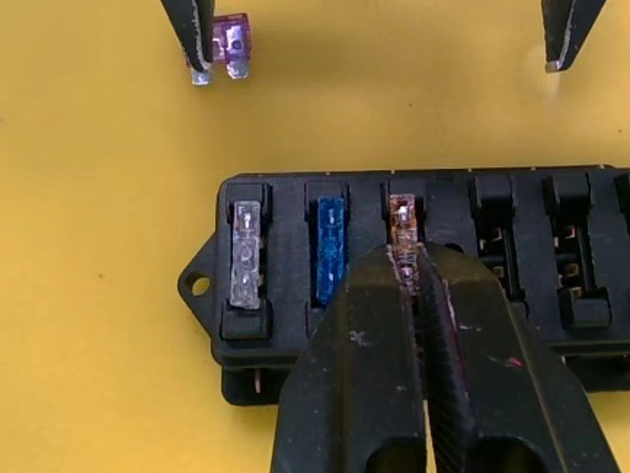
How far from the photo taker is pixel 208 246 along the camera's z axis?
0.417 ft

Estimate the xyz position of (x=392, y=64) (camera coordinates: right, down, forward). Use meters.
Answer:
(0.021, -0.047, 0.152)

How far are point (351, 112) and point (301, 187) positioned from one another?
0.126 feet

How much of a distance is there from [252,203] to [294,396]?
57 millimetres

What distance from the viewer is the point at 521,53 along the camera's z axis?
0.504ft

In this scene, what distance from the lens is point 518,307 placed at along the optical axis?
0.106m

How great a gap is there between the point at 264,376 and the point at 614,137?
4.31 inches

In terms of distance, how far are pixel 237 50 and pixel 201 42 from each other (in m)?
0.033

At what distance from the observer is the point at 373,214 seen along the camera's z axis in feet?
0.384

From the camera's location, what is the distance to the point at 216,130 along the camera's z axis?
14.7 cm

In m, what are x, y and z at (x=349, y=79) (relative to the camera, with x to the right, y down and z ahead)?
(0.009, -0.042, 0.151)

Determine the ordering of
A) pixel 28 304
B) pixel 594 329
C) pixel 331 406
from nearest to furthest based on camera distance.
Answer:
1. pixel 331 406
2. pixel 594 329
3. pixel 28 304

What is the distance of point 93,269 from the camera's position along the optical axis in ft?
0.447

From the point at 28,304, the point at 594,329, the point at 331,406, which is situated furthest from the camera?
the point at 28,304

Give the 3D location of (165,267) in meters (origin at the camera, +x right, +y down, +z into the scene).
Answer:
(-0.035, 0.007, 0.136)

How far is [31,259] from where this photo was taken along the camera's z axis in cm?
13.7

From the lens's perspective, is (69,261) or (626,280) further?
(69,261)

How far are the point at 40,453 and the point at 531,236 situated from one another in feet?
0.370

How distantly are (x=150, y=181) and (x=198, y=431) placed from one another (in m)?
0.060

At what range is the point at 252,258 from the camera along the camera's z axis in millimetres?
113

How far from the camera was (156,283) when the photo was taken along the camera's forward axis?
0.135 m

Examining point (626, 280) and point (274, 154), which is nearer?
point (626, 280)
